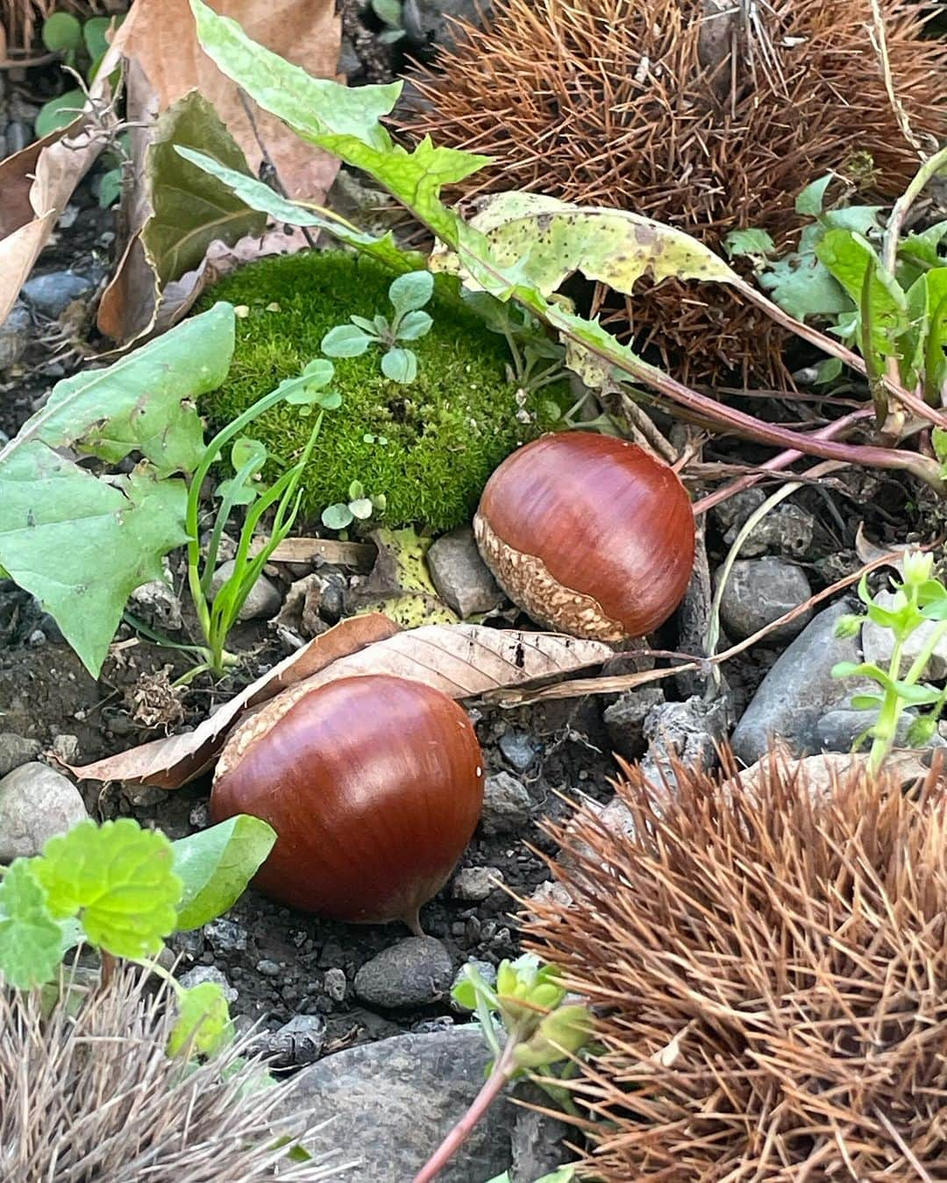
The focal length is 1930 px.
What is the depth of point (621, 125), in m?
0.268
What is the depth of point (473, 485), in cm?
27.0
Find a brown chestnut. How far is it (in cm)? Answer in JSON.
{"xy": [355, 795], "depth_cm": 22.8}
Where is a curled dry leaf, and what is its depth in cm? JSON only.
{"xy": [359, 655], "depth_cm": 24.7}
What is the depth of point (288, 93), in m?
0.258
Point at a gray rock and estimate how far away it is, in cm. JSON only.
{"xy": [798, 690], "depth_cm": 25.1}
